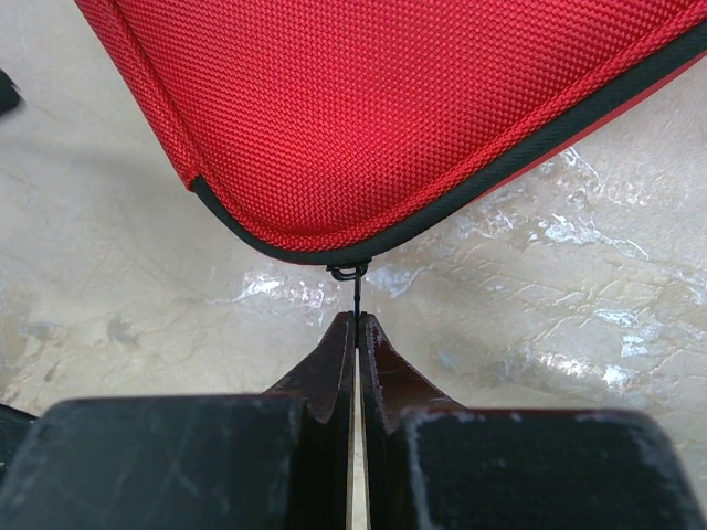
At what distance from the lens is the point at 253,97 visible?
0.12 metres

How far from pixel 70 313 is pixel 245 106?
0.20 m

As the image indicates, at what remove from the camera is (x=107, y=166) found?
0.24m

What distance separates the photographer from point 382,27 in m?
0.11

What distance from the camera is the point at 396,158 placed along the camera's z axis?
0.381ft

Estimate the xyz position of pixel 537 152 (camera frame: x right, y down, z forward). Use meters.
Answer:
(0.045, -0.031, 0.111)

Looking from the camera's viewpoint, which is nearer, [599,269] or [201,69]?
[201,69]

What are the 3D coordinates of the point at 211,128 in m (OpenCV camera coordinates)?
(-0.044, -0.042, 0.127)

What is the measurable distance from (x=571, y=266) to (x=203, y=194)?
15.8 cm

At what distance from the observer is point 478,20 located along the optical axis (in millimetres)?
107

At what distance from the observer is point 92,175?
0.792 feet

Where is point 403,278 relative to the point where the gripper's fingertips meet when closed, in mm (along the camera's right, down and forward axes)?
(21, -14, 62)

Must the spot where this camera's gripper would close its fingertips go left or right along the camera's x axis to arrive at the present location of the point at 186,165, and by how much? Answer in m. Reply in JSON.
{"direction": "left", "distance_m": 0.052}

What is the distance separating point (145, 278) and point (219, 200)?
140 mm

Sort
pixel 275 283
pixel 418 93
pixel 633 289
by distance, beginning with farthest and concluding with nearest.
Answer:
pixel 275 283, pixel 633 289, pixel 418 93

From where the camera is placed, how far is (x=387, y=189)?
11.8cm

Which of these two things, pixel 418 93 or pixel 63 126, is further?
pixel 63 126

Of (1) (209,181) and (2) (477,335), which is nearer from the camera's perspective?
(1) (209,181)

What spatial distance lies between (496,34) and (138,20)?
0.348ft

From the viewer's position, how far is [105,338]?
0.25 m

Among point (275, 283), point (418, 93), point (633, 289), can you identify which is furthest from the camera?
point (275, 283)

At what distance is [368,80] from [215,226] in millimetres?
141

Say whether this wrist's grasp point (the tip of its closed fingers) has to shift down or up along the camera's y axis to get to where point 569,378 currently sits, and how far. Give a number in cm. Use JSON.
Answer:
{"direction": "down", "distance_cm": 3.2}

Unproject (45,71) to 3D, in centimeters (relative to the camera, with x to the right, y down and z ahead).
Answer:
(-17.8, -11.2, 24.1)

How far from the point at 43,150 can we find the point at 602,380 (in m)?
0.32

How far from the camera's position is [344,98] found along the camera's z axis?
11.8 cm

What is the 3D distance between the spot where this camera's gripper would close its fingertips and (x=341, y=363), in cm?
5.2
